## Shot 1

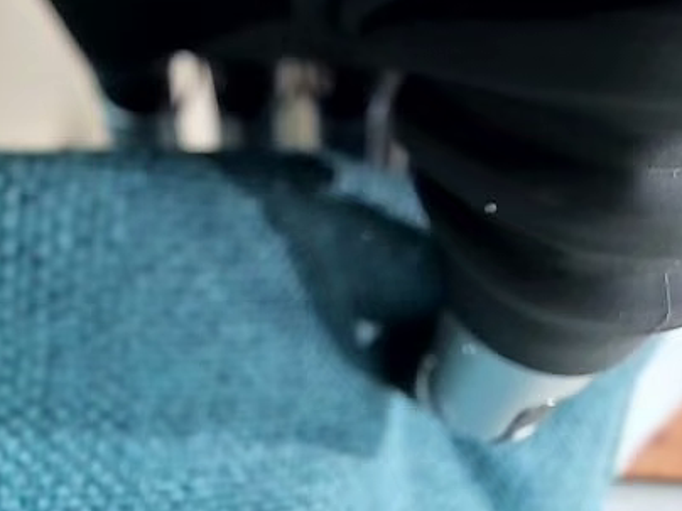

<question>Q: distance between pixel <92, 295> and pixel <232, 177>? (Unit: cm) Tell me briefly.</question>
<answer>Around 2.8 cm, point to point.</answer>
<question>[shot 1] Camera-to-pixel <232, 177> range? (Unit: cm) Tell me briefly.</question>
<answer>It's roughly 8.4 cm from the lens.</answer>
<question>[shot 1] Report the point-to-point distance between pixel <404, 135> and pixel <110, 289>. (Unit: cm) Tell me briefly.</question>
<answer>It comes to 4.7 cm.</answer>
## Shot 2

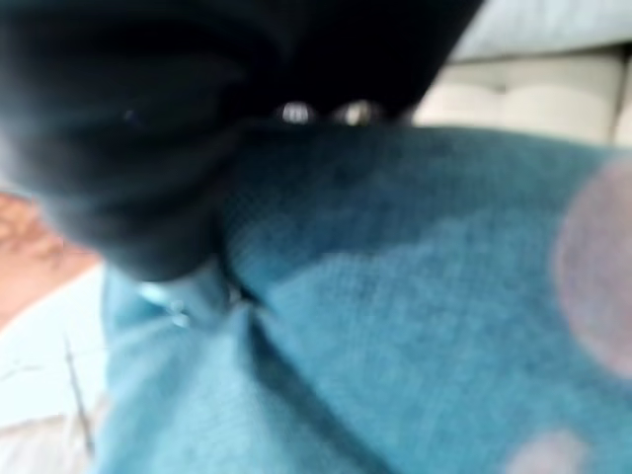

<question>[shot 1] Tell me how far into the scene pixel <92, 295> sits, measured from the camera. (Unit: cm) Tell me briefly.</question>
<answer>The camera is 7.4 cm from pixel <92, 295>.</answer>
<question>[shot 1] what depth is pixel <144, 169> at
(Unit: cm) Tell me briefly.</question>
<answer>Maybe 7.9 cm.</answer>
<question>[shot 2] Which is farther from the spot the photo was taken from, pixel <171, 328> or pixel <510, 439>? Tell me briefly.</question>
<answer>Pixel <171, 328> is deeper.</answer>
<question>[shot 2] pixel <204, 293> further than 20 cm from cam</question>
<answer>no</answer>
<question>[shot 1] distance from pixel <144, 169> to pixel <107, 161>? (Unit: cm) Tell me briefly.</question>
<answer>About 0.5 cm apart.</answer>
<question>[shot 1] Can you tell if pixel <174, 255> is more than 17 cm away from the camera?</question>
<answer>no</answer>
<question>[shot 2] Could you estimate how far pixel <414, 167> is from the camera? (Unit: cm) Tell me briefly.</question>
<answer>Looks like 8.7 cm.</answer>
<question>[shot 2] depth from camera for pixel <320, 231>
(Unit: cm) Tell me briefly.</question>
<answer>I'd say 8.1 cm.</answer>
